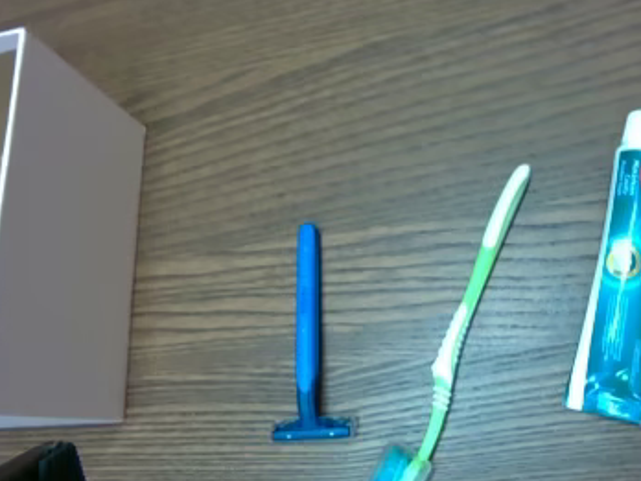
Sweeping sideways from the photo's centre, which direction gets you to the edge without ever passing the teal toothpaste tube, right or left?
Answer: Left
If the gripper's shell got scuffed by the teal toothpaste tube, which side, left or right in the camera's view, would the scuff least likely be on?
Answer: Left
